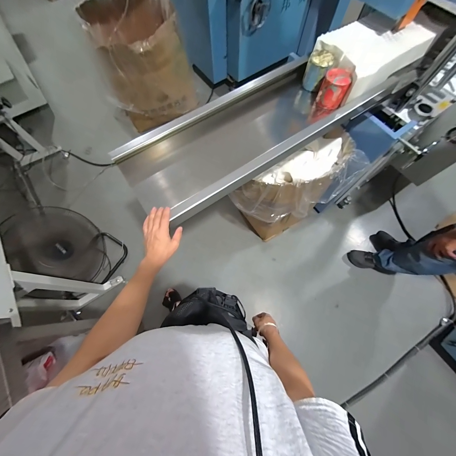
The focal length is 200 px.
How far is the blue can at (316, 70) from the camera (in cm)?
74.0
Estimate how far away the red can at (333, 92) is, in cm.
71.5
